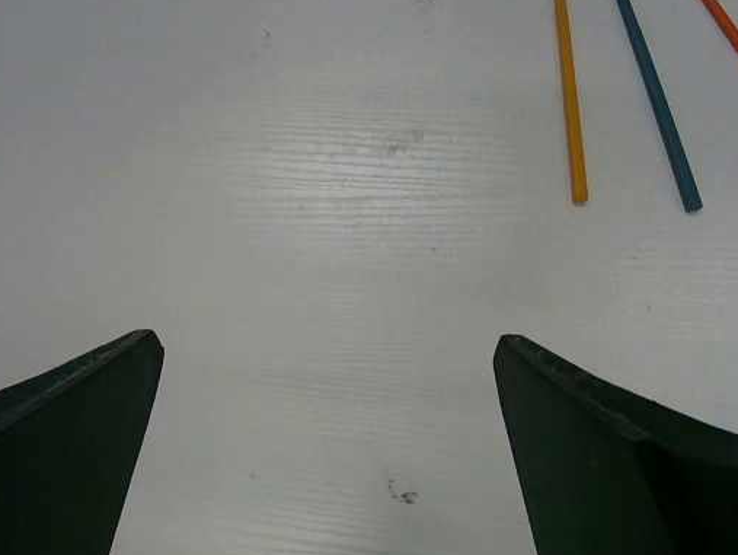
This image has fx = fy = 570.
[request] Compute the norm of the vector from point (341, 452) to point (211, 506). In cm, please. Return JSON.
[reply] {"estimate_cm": 7.7}
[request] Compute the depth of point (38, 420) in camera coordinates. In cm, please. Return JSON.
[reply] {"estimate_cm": 9.1}
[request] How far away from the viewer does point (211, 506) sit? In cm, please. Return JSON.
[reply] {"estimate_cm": 30.3}
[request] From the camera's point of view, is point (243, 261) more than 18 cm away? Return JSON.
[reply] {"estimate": true}
